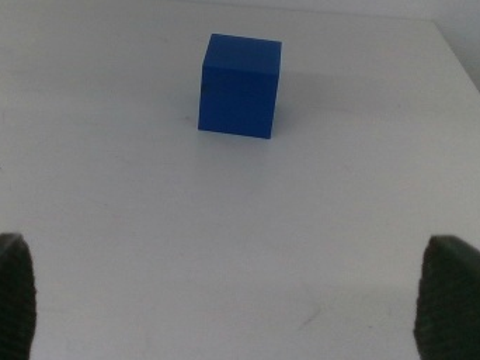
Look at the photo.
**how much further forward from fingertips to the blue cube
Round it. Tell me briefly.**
Around 31 centimetres forward.

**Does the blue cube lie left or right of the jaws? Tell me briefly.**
I'm going with right.

